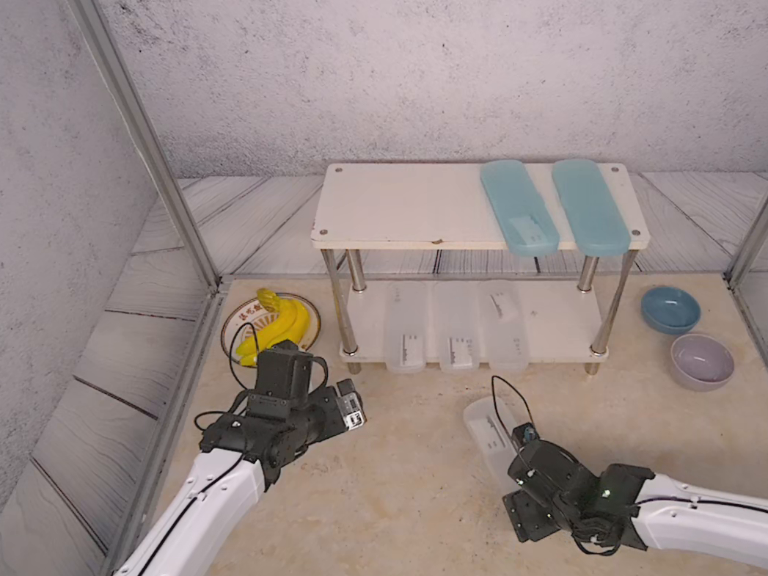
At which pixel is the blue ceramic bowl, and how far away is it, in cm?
(669, 309), 114.8 cm
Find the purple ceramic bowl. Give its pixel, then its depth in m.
(702, 362), 1.050 m
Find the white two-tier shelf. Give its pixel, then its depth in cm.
(438, 207), 86.0 cm
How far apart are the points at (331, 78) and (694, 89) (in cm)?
62.1
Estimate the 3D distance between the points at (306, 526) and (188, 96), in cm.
75.1
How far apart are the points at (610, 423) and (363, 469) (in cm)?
44.7
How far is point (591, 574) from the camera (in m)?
0.835
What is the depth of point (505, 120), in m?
1.000
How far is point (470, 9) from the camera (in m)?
0.863
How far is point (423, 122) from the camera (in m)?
1.002
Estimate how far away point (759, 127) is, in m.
1.005
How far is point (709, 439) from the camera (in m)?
0.995
